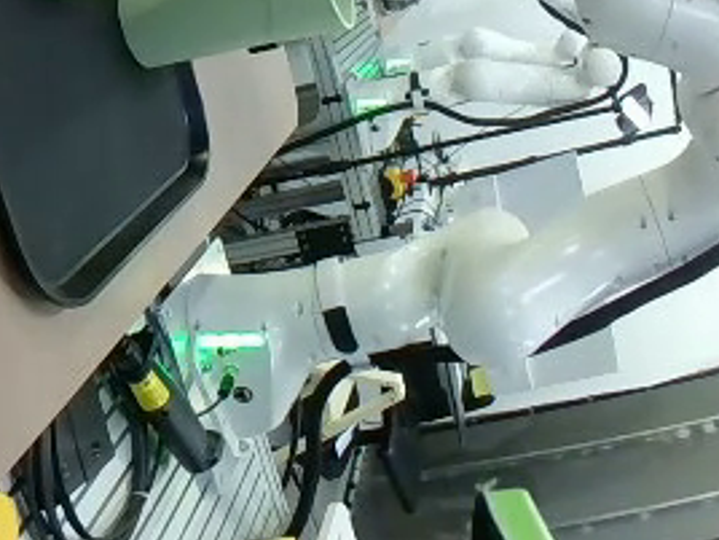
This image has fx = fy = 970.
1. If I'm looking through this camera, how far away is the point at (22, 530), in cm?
68.9
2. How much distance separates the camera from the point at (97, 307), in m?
0.573
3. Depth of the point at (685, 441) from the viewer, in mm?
4128
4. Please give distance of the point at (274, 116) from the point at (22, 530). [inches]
22.0
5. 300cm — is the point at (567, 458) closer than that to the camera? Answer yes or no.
No
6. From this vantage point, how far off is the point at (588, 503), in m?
3.911
